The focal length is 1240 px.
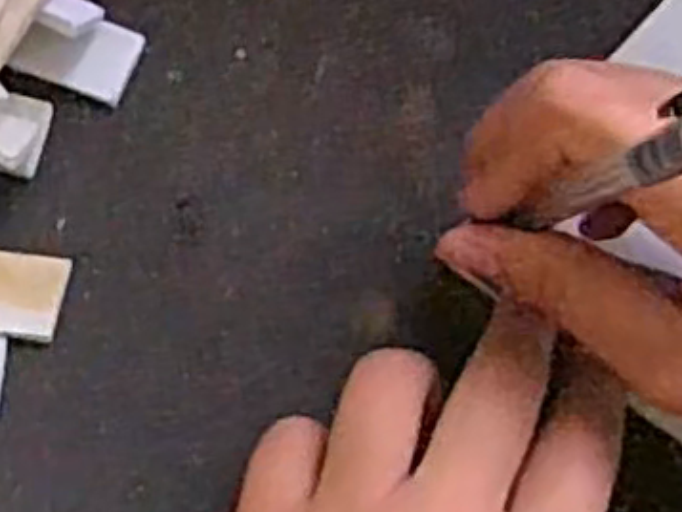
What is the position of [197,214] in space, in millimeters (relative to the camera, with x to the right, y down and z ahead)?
(-39, -11, 333)

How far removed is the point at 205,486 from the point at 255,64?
115 millimetres

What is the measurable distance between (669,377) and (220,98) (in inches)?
5.43

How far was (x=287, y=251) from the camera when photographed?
1.096ft

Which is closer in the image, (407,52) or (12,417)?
(12,417)

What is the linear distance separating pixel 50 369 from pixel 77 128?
66mm

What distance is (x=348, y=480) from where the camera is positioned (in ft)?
0.92

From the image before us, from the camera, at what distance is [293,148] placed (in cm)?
34.0

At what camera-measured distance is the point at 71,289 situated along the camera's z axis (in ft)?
1.06

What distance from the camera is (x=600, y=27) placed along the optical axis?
0.35m

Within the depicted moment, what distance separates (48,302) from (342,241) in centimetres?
8.0

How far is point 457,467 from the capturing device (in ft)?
0.91

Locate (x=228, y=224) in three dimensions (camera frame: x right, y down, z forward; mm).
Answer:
(-30, -8, 334)

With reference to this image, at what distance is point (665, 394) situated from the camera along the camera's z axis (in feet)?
0.91

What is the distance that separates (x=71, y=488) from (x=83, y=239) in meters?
0.06

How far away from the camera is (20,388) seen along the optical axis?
0.31 meters

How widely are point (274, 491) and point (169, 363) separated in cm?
4.9

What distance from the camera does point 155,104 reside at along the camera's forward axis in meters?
0.34

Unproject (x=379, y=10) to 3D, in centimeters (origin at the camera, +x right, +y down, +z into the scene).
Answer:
(1.1, -6.9, 34.9)
